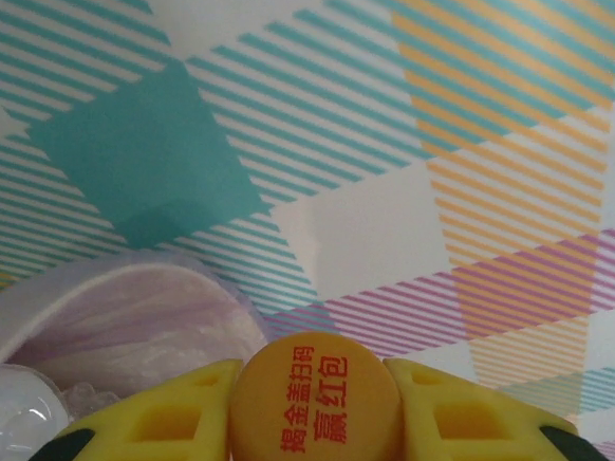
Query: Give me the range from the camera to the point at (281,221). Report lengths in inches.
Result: Looks like 9.2 in.
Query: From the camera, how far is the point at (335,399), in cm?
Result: That's 7.1 cm.
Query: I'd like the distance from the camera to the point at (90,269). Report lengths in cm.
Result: About 15.7 cm.
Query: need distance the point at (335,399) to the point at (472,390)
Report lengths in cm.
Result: Just about 2.4 cm.
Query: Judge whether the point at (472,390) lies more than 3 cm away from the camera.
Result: yes
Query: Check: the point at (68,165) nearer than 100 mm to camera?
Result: no
